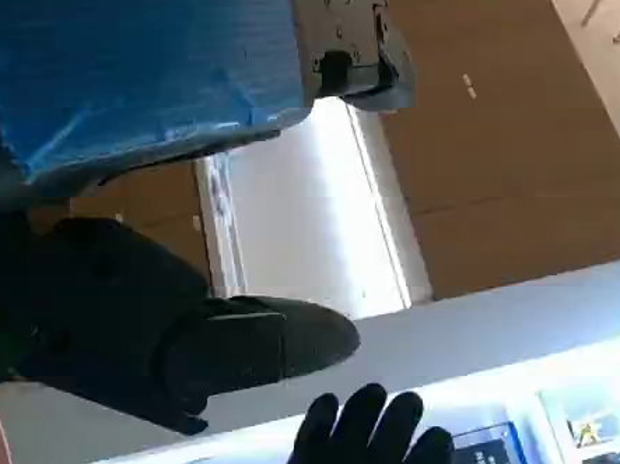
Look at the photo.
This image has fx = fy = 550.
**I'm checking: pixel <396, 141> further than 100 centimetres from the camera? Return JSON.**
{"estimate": true}

